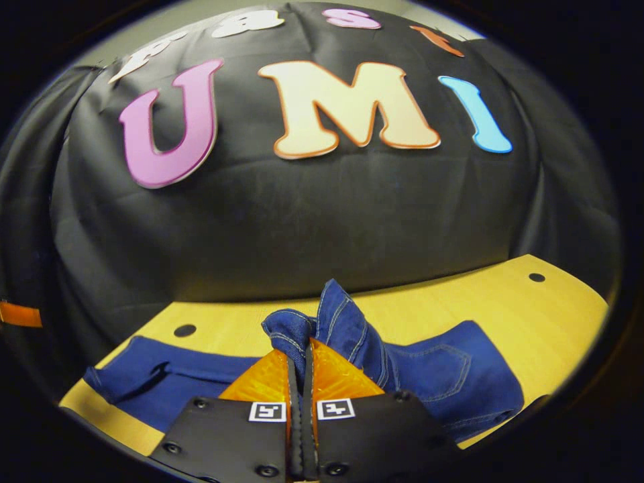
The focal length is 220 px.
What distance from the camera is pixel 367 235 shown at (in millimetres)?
557

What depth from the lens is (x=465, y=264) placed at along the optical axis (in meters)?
0.61

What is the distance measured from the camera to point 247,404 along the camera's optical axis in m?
0.06

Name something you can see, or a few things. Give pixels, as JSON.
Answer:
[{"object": "jeans", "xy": [447, 376]}]

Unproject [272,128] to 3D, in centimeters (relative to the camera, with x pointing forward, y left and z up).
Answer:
(44.6, 11.2, 31.4)

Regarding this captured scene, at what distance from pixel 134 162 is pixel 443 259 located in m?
1.01

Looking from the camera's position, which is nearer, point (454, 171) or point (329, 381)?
point (329, 381)

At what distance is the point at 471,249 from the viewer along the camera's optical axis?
600mm

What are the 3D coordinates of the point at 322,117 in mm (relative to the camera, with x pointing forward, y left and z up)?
(452, -9, 351)

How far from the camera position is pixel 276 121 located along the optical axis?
44.2 centimetres

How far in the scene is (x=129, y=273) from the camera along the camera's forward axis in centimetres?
49.1

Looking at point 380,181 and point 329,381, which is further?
point 380,181

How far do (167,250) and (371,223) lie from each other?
1.883 ft

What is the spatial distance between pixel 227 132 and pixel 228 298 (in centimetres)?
52.3

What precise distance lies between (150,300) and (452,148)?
44.60 inches

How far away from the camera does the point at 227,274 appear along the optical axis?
0.54 metres

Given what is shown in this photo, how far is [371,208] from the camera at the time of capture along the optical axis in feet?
1.76
